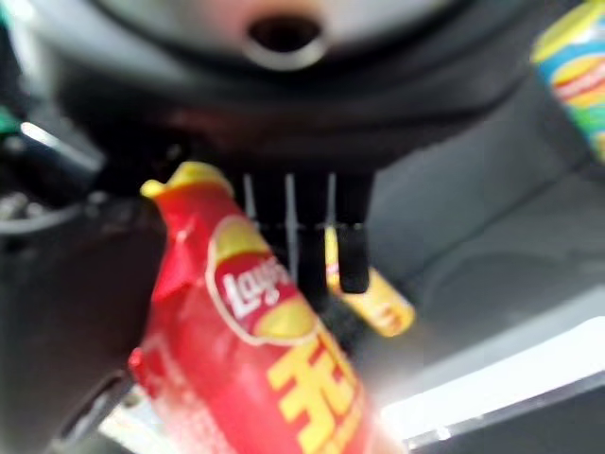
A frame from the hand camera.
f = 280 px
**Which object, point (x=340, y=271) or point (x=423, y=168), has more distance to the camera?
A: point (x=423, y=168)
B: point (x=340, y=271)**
A

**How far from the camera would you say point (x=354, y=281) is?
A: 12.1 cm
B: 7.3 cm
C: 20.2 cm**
A

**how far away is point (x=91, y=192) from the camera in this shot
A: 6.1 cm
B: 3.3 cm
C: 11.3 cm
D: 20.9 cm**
A

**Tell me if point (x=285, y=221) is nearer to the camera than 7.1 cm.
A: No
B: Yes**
A

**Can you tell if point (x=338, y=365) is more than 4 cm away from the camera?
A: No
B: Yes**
B

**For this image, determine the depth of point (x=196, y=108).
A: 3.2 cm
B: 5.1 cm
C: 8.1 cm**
B

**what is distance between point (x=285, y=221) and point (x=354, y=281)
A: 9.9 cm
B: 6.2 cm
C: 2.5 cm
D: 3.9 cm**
D

